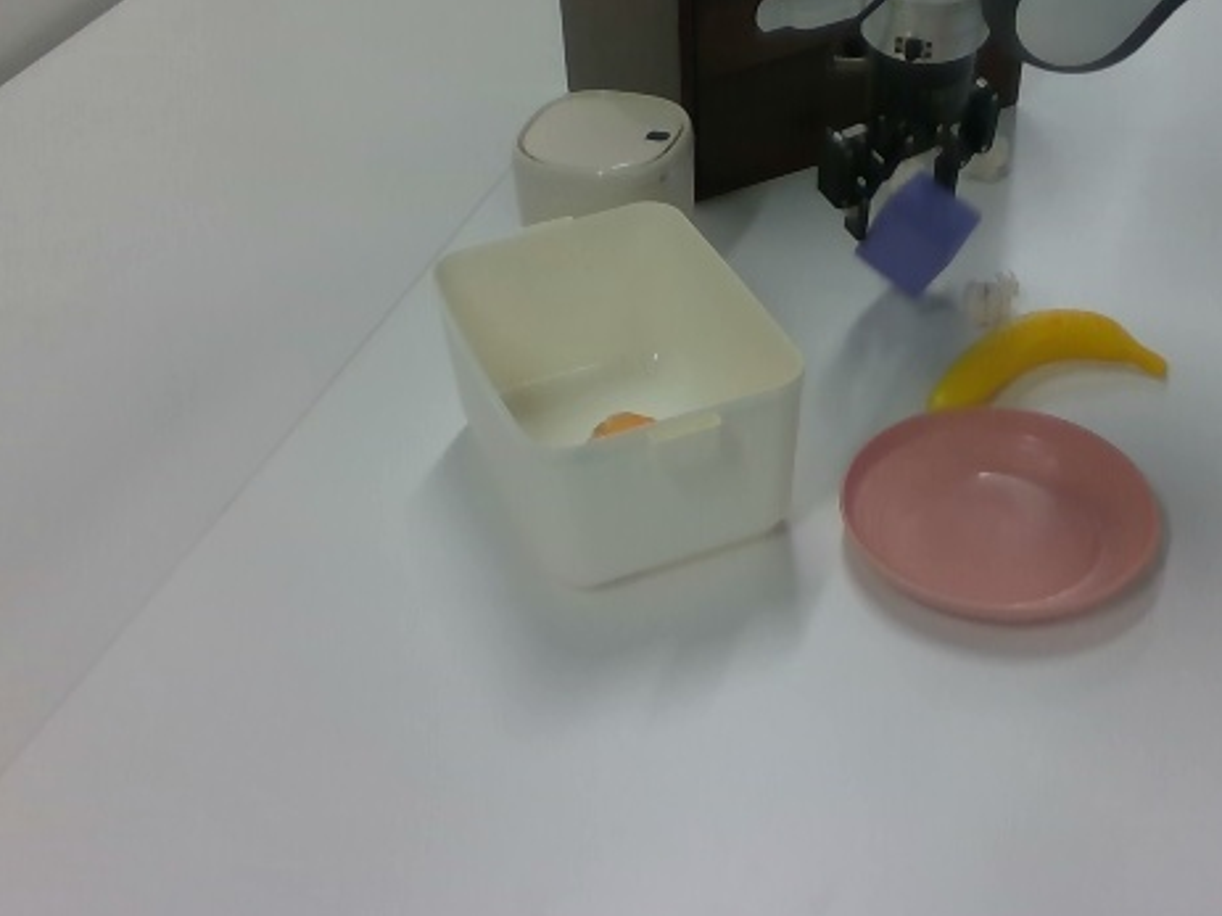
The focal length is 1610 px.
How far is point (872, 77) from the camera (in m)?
1.118
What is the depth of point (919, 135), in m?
1.159
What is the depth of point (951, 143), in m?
1.173
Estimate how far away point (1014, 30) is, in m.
0.946
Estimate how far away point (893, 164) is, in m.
1.158
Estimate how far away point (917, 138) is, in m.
1.147
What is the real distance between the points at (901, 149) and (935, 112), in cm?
4.5
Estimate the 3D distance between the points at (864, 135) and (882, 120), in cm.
1.8
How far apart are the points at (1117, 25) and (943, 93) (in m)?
0.189
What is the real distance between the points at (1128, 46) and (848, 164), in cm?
24.6
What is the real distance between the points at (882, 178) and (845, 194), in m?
0.029
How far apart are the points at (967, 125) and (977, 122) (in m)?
0.020
